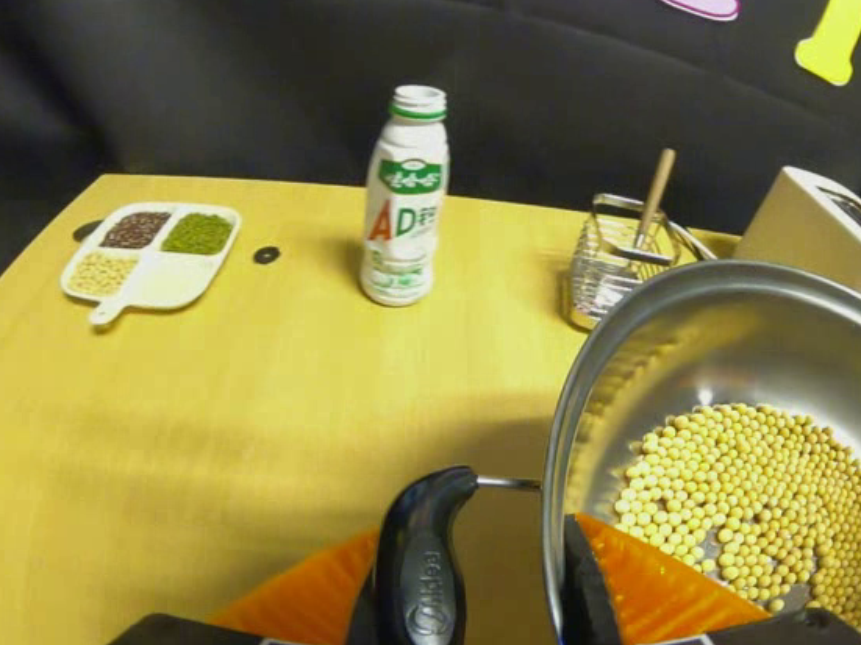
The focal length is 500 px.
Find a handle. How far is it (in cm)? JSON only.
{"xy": [663, 167], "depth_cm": 44.9}
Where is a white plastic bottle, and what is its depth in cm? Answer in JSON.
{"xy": [413, 152], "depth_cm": 34.3}
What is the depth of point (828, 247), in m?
0.413
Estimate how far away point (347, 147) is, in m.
0.618
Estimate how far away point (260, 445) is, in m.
0.295
